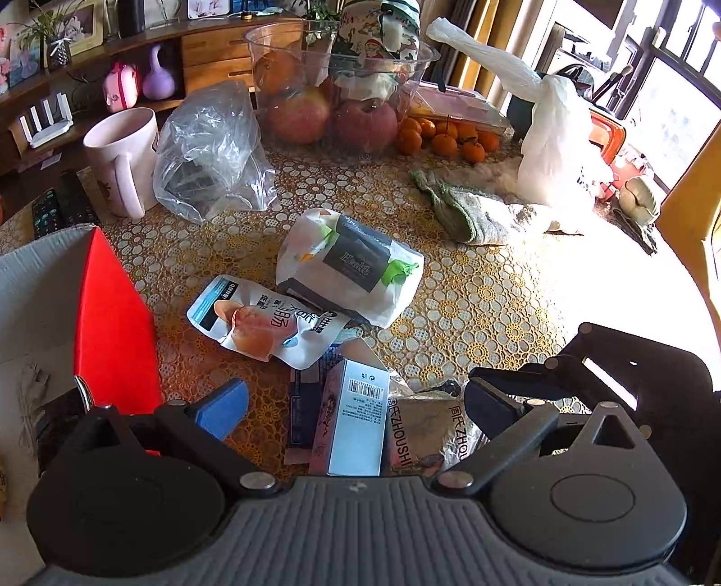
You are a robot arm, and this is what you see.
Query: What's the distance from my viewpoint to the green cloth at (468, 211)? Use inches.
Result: I'd say 13.3 inches.
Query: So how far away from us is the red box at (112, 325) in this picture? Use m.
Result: Roughly 0.151 metres.
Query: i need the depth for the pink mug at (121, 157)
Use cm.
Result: Close to 22.9 centimetres.
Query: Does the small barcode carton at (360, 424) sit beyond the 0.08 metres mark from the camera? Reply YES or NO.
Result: YES
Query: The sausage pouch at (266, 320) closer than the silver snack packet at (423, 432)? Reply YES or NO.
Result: NO
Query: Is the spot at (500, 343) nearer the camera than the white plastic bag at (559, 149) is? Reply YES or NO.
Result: YES
